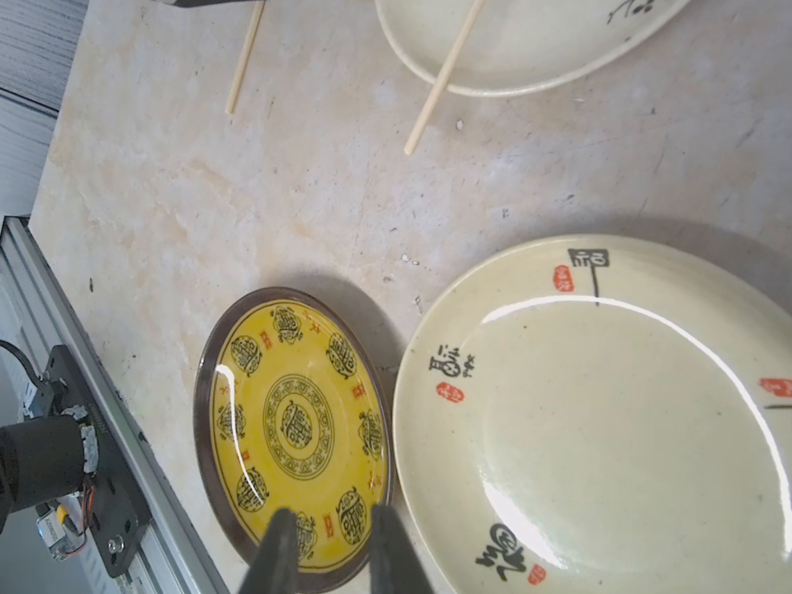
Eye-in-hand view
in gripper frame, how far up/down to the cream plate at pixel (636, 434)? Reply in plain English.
The up/down offset of the cream plate at pixel (636, 434) from the tool axis, in gripper coordinates, is 0.044 m down.
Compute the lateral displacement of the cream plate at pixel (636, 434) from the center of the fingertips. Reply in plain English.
The side-to-side move that centers the gripper on the cream plate at pixel (636, 434) is 0.108 m to the right.
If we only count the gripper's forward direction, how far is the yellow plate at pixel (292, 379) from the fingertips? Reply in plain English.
The along-axis distance from the fingertips to the yellow plate at pixel (292, 379) works out to 0.150 m.
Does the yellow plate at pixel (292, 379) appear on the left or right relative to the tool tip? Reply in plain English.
The yellow plate at pixel (292, 379) lies to the gripper's left.
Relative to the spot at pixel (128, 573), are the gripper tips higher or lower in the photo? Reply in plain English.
In the photo, the gripper tips appear higher than the spot at pixel (128, 573).
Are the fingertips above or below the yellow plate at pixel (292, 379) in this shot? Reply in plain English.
The fingertips appear below the yellow plate at pixel (292, 379) in the shot.
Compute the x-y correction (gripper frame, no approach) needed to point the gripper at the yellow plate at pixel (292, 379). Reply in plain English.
The alignment correction needed for the yellow plate at pixel (292, 379) in the end effector's frame is 0.027 m to the left and 0.097 m down.
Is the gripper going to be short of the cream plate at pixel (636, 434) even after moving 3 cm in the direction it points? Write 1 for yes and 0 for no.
1
